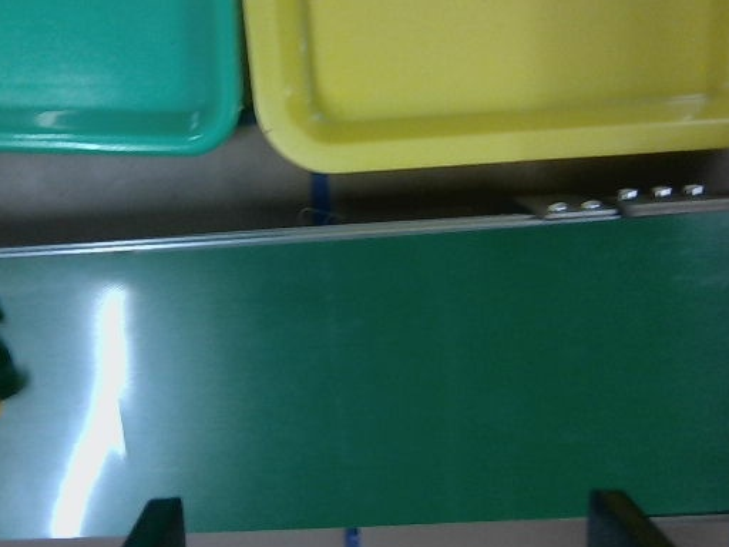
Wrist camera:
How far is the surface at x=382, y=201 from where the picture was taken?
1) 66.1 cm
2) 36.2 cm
2
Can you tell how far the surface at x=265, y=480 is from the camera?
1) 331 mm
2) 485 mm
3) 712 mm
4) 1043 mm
1
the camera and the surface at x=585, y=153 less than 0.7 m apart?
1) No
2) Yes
2
